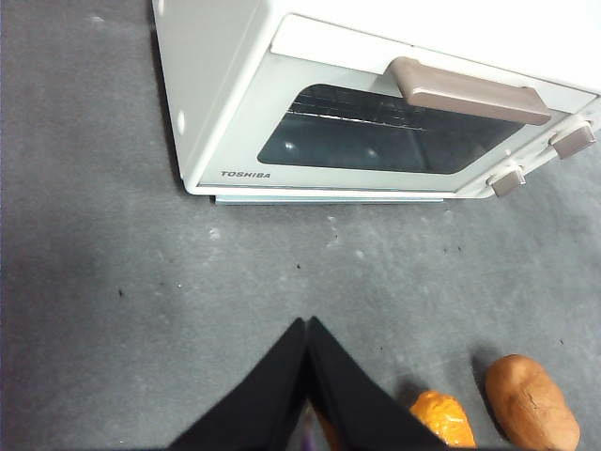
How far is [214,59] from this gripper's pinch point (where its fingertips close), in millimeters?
199

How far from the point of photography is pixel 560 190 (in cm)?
68.0

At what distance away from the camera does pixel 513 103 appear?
0.281 meters

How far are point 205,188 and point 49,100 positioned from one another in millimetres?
147

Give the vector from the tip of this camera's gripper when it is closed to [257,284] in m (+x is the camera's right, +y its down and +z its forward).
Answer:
(-0.043, 0.019, 0.232)

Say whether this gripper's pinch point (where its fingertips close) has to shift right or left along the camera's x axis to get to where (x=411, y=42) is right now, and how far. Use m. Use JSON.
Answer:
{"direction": "right", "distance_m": 0.056}

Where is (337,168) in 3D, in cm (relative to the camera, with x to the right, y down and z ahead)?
(2.5, -4.9, 36.3)

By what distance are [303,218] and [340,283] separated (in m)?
0.071

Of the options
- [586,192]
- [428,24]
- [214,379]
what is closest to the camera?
[428,24]

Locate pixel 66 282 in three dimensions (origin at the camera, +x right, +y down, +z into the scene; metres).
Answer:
(-0.163, 0.038, 0.289)

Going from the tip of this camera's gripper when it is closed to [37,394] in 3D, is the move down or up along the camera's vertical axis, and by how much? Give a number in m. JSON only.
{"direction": "down", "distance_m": 0.070}

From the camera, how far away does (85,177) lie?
330mm

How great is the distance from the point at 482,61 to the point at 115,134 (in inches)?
11.25

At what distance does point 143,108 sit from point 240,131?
15.4 cm

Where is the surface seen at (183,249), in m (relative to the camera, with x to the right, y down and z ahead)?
(-0.099, 0.018, 0.339)

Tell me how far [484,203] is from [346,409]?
543mm

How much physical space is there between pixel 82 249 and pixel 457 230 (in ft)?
1.308

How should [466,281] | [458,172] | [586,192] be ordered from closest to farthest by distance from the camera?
[458,172] < [466,281] < [586,192]

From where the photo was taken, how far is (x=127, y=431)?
0.874ft

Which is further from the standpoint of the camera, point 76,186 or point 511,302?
point 511,302

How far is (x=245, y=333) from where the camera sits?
331 millimetres

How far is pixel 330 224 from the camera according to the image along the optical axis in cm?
42.4

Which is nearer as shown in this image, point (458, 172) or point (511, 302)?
point (458, 172)

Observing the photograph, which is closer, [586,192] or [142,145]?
[142,145]

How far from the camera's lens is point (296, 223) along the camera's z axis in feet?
1.326

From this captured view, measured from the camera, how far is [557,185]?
2.241 ft

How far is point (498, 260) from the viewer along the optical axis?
20.52 inches
